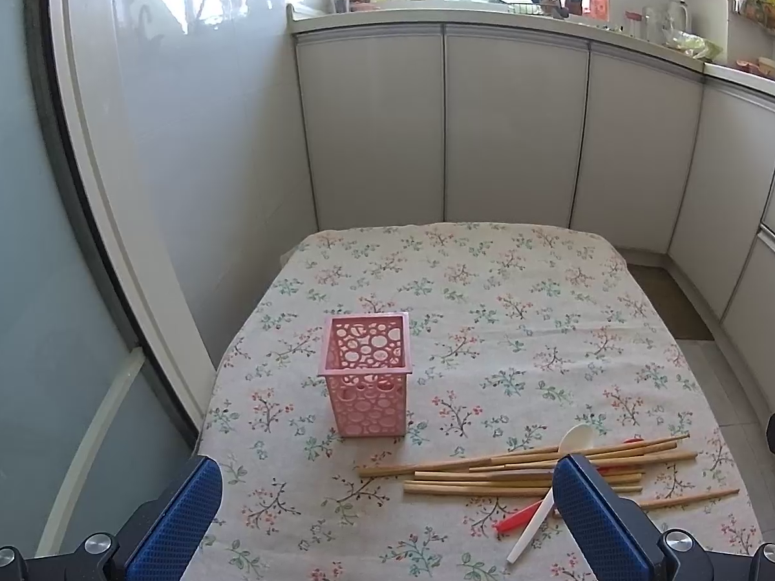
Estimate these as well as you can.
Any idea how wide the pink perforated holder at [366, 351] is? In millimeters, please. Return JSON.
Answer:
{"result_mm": 69}
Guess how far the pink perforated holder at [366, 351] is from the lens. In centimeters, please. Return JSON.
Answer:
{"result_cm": 40.6}
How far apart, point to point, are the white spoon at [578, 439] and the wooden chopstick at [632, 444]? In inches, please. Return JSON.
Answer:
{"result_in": 2.5}
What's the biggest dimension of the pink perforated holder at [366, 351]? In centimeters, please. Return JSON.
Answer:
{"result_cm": 12.0}
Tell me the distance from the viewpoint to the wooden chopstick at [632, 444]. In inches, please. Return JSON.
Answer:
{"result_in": 13.8}
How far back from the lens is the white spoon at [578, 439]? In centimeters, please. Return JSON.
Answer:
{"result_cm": 36.6}
